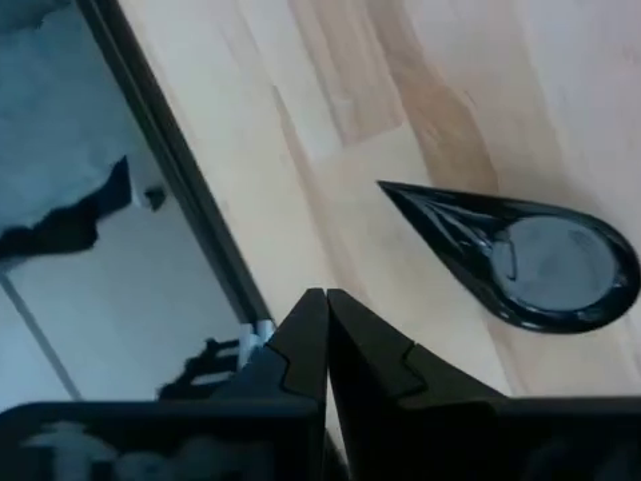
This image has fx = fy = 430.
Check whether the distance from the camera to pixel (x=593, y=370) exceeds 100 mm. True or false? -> true
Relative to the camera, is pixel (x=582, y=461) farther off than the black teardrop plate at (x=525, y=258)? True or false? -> false
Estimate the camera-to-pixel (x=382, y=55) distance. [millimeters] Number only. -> 157
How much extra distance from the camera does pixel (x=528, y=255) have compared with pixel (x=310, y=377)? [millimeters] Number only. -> 92
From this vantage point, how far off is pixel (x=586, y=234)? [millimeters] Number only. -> 150
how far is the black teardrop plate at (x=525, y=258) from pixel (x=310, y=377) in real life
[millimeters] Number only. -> 119
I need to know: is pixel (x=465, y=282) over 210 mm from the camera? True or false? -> false
